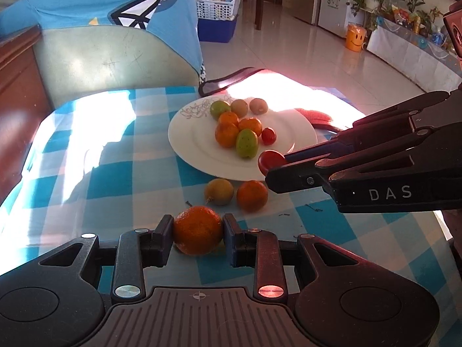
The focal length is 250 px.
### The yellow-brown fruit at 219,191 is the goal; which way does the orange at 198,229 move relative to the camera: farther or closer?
Farther

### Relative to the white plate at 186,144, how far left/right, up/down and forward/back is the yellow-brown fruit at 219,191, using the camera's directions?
0.036 metres right / 0.052 metres down / 0.068 metres back

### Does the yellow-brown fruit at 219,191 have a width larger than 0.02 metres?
Yes

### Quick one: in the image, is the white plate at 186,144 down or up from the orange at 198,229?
Up

